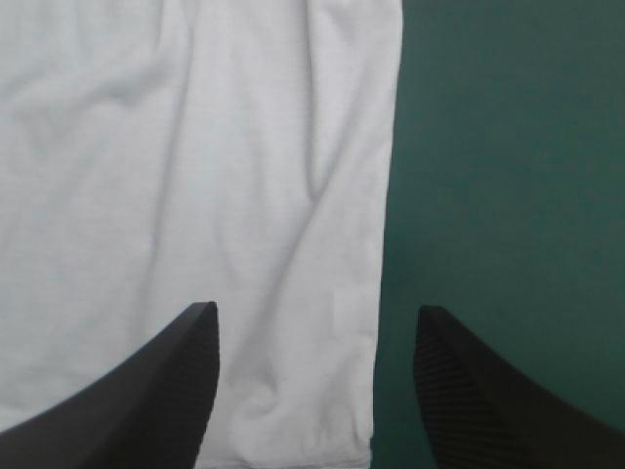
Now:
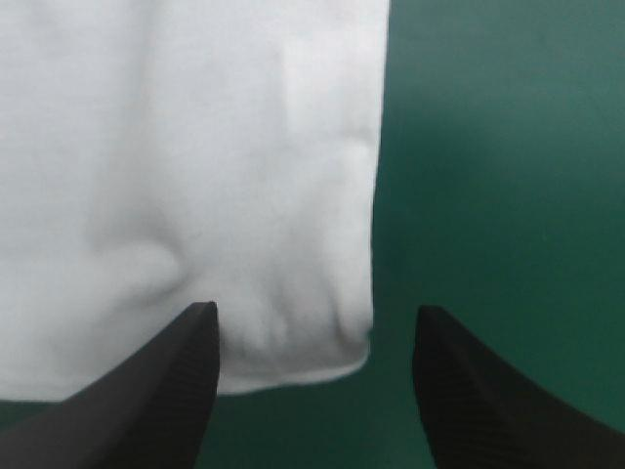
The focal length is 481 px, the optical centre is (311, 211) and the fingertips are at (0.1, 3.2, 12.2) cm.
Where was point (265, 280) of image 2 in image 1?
[317, 408]
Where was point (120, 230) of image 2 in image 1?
[246, 373]
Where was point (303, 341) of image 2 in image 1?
[336, 441]
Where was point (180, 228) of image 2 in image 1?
[277, 373]
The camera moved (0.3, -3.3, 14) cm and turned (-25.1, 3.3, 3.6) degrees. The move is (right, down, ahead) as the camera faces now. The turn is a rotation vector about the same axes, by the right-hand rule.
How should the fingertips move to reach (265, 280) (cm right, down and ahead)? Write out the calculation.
Match in image 1: (317, 408)
Lens distortion: small
With the camera's turn undone = (317, 408) rotated by (25.1, -3.3, -3.6) degrees = (295, 188)
Parallax in y = 188 - 280 = -92 px
Pixels from centre = 188 - 211 = -23 px
Depth = (focal length * move down - pixels from centre * move ahead) / parallax = (481 * (-3.3) - (-23) * 14) / (-92) = (-1587.3 - (-322)) / (-92) = -1265.3 / (-92) = 13.8 cm
Right of the camera = (x - centre x) * depth / focal length = (265 - 311) * 13.8 / 481 = -1.3 cm
Down from the camera = (y - centre y) * depth / focal length = (280 - 211) * 13.8 / 481 = 2.0 cm
From the fingertips = (right, down, depth) - fingertips = (-1.3, 2.0, 13.8) - (0.1, 3.2, 12.2) = (-1.4, -1.2, 1.6) cm
Between the fingers? no
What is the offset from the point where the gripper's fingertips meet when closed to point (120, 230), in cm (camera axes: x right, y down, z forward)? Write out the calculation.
Match in image 1: (246, 373)
Lens distortion: small
With the camera's turn undone = (246, 373) rotated by (25.1, -3.3, -3.6) degrees = (224, 161)
Parallax in x = 224 - 120 = 104 px
Pixels from centre = 224 - 311 = -87 px
Depth = (focal length * move right - pixels from centre * move ahead) / parallax = (481 * 0.3 - (-87) * 14) / 104 = (144.3 - (-1218)) / 104 = 1362.3 / 104 = 13.1 cm
Right of the camera = (x - centre x) * depth / focal length = (120 - 311) * 13.1 / 481 = -5.2 cm
Down from the camera = (y - centre y) * depth / focal length = (230 - 211) * 13.1 / 481 = 0.5 cm
From the fingertips = (right, down, depth) - fingertips = (-5.2, 0.5, 13.1) - (0.1, 3.2, 12.2) = (-5.3, -2.7, 0.9) cm
Between the fingers? no
